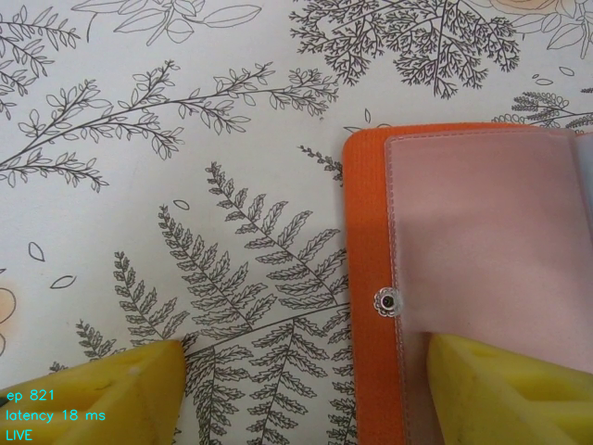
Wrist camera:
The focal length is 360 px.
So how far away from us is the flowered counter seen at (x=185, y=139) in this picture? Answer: approximately 4.5 inches
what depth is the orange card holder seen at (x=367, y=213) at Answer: approximately 4.1 inches
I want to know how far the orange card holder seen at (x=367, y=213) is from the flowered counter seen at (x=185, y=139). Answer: approximately 2.4 inches
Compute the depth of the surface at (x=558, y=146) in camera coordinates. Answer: approximately 4.3 inches
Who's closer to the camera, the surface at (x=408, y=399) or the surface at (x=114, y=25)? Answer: the surface at (x=408, y=399)
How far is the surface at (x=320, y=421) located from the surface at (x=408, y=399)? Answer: approximately 0.9 inches
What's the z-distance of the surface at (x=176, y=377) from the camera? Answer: approximately 3.5 inches
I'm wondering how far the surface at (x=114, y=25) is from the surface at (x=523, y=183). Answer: approximately 5.6 inches
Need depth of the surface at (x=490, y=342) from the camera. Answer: approximately 3.9 inches
